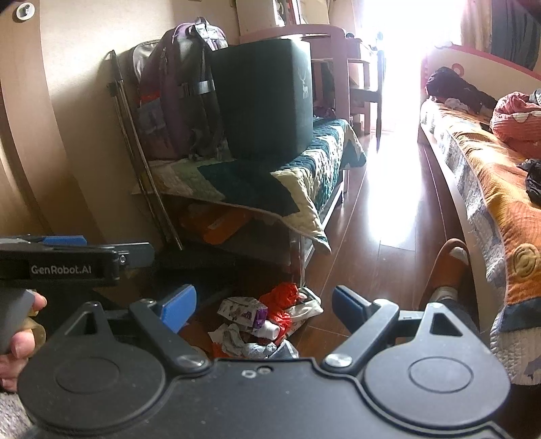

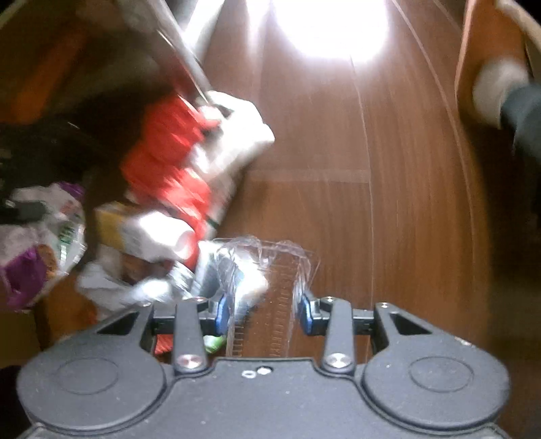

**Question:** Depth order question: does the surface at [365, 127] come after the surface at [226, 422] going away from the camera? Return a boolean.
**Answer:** True

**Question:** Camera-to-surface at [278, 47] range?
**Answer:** Around 325 mm

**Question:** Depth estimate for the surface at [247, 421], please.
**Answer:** Around 38 mm

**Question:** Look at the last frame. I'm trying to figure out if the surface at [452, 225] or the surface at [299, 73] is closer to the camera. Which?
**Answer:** The surface at [452, 225]

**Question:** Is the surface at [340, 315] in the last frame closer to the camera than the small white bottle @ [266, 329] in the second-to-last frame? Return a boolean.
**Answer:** True

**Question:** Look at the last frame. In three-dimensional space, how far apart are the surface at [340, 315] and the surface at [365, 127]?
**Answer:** Around 289 mm

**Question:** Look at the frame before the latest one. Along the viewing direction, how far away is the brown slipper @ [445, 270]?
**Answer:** Around 593 mm

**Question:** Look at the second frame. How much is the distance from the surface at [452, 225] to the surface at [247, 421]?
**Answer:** Around 339 mm

